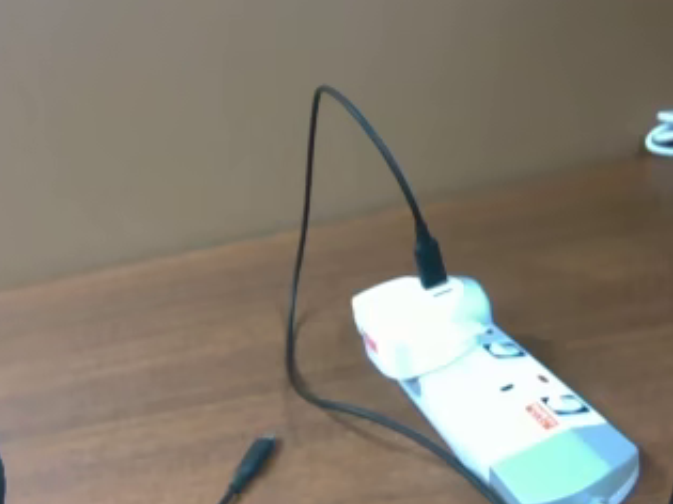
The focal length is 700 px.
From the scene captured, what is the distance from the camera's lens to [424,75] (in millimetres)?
592

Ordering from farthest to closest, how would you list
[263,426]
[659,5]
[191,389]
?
[659,5] > [191,389] > [263,426]

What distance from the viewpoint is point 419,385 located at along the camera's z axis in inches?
14.57

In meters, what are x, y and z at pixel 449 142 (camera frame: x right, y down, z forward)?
(0.102, -0.099, 0.620)

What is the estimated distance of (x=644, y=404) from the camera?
13.91 inches

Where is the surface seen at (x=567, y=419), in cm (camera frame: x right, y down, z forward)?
(10.6, 7.7, 32.2)

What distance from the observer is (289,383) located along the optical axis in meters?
0.431

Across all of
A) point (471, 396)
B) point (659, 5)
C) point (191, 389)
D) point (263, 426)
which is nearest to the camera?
point (471, 396)

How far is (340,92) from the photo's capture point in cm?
59.0

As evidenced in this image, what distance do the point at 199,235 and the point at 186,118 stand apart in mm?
112

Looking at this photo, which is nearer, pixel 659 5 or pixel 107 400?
pixel 107 400

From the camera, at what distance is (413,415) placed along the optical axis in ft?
1.251

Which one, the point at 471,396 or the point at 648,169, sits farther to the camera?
the point at 648,169

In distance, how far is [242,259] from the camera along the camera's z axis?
60.2 cm

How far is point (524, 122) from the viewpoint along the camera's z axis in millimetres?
618

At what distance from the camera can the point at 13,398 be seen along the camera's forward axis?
0.482m

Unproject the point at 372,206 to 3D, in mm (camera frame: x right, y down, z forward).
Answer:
(34, -43, 642)

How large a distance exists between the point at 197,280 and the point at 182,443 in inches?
8.06

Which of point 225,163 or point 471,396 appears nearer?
point 471,396

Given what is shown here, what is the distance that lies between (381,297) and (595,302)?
0.477 feet

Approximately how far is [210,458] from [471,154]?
36.9 cm

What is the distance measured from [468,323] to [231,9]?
13.22 inches

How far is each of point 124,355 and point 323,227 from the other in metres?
0.212
